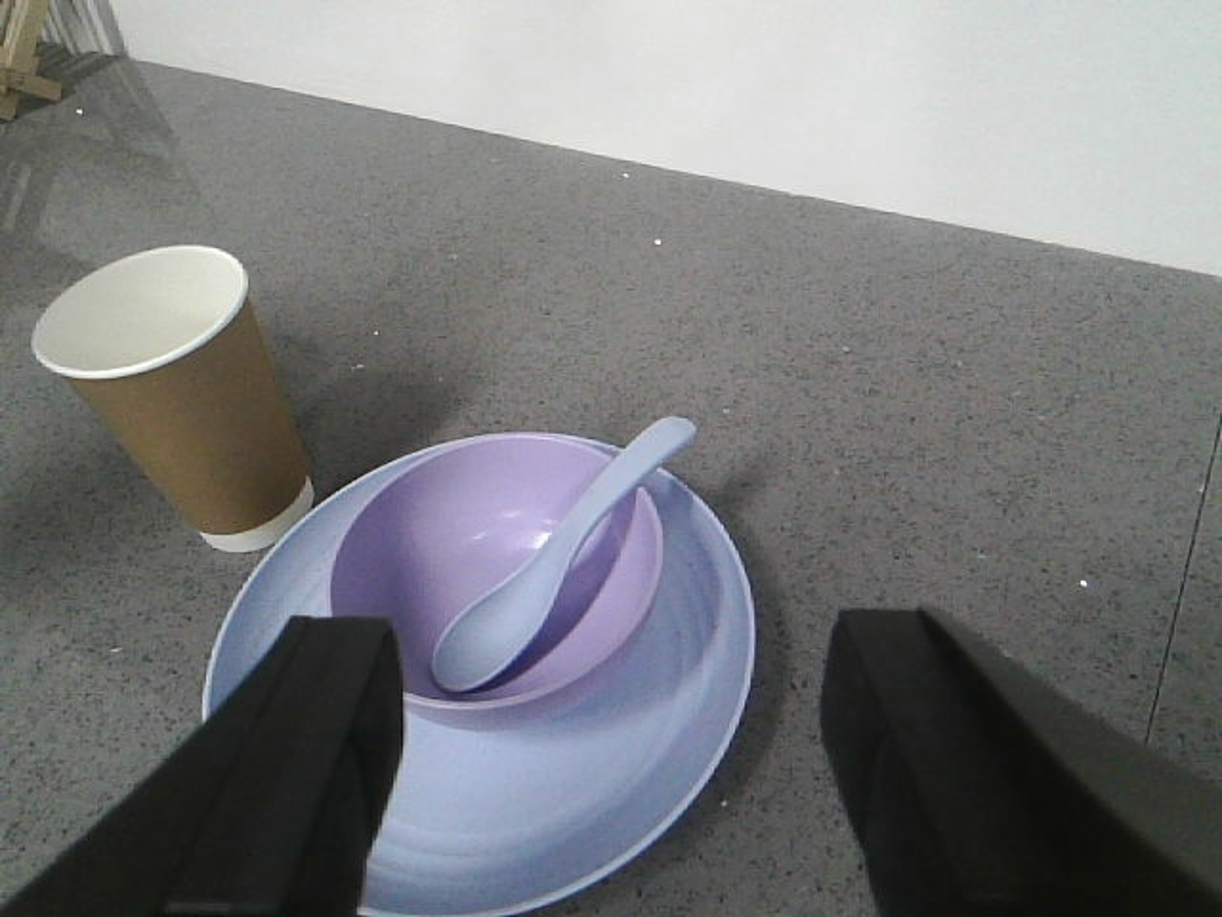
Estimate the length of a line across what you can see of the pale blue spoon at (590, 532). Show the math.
Actual size ≈ 15.0 cm
Opposite edges: (440, 685), (694, 428)
Size in the image = sqrt((694 - 440)^2 + (685 - 428)^2) = 361 px
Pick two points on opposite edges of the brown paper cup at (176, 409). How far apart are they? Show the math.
Actual size ≈ 8.0 cm
Opposite edges: (129, 453), (262, 330)
Size in the image = sqrt((262 - 129)^2 + (453 - 330)^2) = 181 px
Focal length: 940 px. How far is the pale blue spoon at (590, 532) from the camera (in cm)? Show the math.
Depth = focal length * actual size / size in the image = 940 * 15.0 / 361 = 39.1 cm
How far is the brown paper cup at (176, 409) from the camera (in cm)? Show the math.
Depth = focal length * actual size / size in the image = 940 * 8.0 / 181 = 41.5 cm
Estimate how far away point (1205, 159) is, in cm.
51.1
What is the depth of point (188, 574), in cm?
46.8
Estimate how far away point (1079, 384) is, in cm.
49.9
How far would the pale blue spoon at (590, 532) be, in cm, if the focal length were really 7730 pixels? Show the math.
Depth = focal length * actual size / size in the image = 7730 * 15.0 / 361 = 321.2 cm
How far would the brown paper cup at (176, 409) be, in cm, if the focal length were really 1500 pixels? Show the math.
Depth = focal length * actual size / size in the image = 1500 * 8.0 / 181 = 66.3 cm
